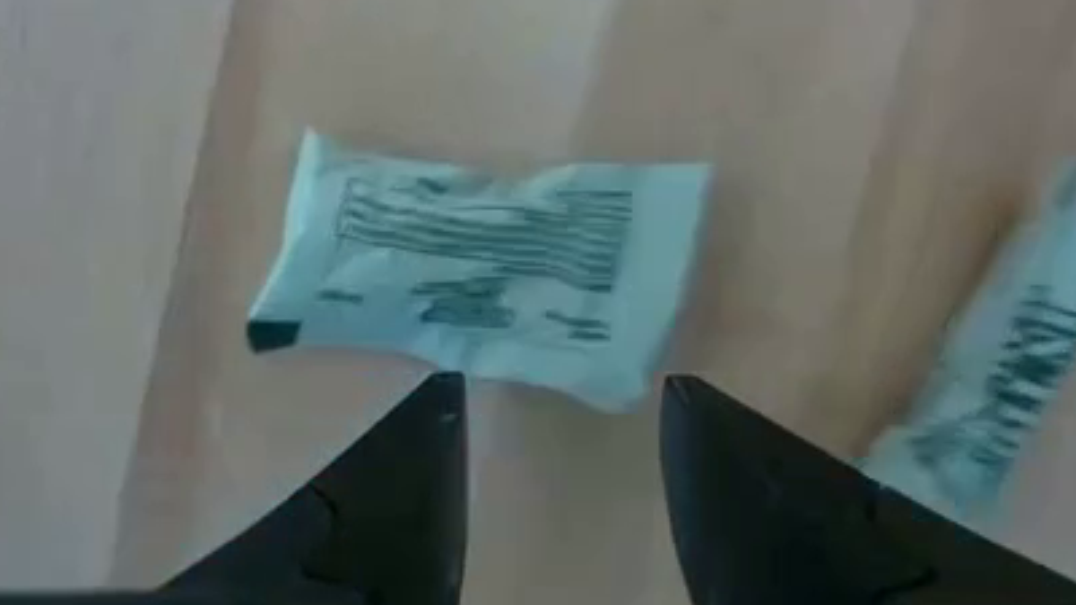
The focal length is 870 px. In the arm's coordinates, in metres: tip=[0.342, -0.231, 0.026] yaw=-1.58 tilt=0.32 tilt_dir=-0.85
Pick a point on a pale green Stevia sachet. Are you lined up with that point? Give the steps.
Pale green Stevia sachet: at (509, 278)
Going straight down, the gripper lands at: (547, 392)
Error right in the picture: about -0.006 m
Error up in the picture: about 0.016 m
Picture right, in the arm's axes = (cos(yaw), sin(yaw)) = (cos(-1.58), sin(-1.58)) = (-0.009, -1.000)
Picture up, in the arm's axes = (-sin(yaw), cos(yaw)) = (1.000, -0.009)
Move = error right * picture right + error up * picture up = -0.006 * (-0.009, -1.000) + 0.016 * (1.000, -0.009) = (0.016, 0.006) m
Goal = tip + move = (0.342, -0.231) + (0.016, 0.006) = (0.358, -0.225) m
Distance to move = sqrt(0.016^2 + 0.006^2) = 0.017 m
Lined up (within 0.02 m)? 0.017 < 0.02, so yes
